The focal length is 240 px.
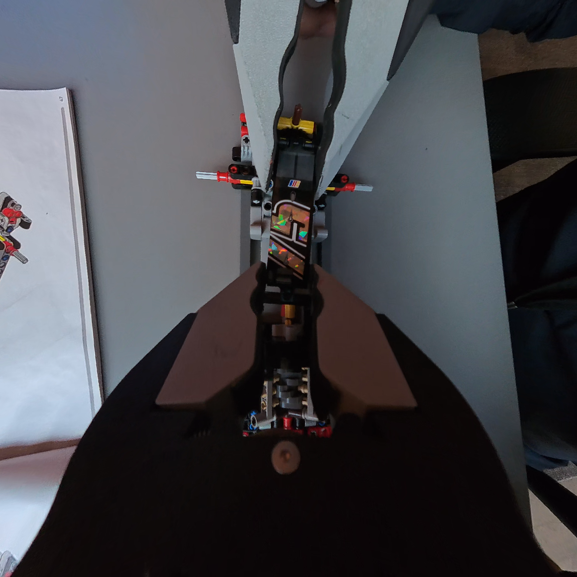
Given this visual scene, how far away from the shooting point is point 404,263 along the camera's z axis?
0.704 ft

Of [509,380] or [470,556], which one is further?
[509,380]

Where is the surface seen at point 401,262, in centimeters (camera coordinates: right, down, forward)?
(10.0, -2.3, 21.4)

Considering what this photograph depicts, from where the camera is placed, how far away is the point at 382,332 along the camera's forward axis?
3.36 inches

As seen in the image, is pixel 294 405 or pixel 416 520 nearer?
pixel 416 520

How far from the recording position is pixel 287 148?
14.5cm

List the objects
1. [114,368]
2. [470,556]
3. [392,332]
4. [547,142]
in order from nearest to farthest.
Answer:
[470,556] → [392,332] → [114,368] → [547,142]

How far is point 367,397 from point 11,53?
0.32 meters

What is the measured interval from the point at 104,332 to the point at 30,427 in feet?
0.25

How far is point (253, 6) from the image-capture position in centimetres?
10.1

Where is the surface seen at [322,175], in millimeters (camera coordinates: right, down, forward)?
(19, -64, 137)

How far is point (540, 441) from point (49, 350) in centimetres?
47.2

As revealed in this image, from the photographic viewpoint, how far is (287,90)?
8.02 inches

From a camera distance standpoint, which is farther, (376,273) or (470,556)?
(376,273)

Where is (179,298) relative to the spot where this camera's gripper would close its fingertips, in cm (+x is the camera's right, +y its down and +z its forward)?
(-8.4, 2.3, 3.4)

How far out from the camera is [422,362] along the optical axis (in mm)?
75

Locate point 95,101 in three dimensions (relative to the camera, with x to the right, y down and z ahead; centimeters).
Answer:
(-14.5, -14.0, 18.2)

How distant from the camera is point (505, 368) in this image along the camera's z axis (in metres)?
0.22

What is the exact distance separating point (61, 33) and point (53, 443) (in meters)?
0.30

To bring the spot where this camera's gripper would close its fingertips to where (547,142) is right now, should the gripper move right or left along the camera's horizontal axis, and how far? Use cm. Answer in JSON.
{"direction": "right", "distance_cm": 29.0}

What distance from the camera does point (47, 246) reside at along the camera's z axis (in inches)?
6.76

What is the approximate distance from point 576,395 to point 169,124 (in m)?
0.41

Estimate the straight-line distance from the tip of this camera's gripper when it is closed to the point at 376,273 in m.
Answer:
0.10

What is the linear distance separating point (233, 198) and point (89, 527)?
19.1 cm

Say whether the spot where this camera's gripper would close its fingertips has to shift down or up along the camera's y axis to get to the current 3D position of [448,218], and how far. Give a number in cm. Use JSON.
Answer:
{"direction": "up", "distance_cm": 4.9}

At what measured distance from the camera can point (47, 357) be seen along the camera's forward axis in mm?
169

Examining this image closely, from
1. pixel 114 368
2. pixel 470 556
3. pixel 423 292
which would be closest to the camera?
pixel 470 556
